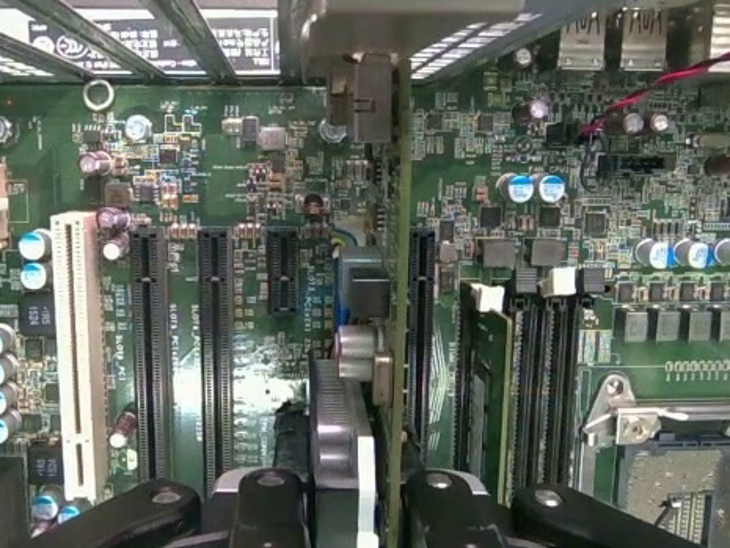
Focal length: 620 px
> Looking at this picture, how long is the white connector @ <74, 228>?
8.5 centimetres
> Estimate the white connector @ <74, 228>'s real width, not how big it looks in the image.
1.3 centimetres
> Could you tell me how far apart the white connector @ <74, 228> and the motherboard @ <583, 295> really are?
15.3 centimetres
> The white connector @ <74, 228> is how far from the camera?
17.4 centimetres
> how far away is the motherboard @ <583, 295> from the camera in this shot
19.1 centimetres
